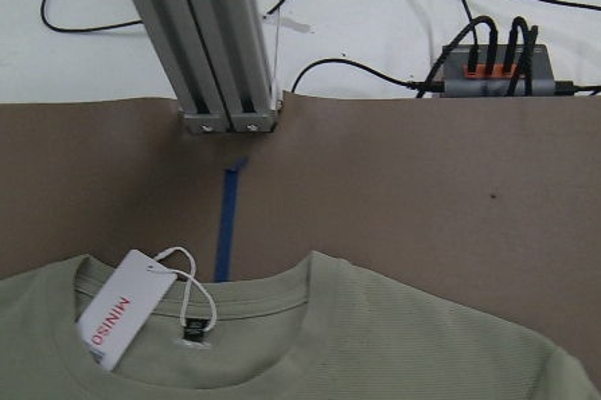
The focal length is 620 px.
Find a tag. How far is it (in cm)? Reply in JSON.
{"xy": [123, 305], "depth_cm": 42.6}
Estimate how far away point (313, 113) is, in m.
0.458
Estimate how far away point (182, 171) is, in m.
0.453
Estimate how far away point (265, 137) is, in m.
0.456
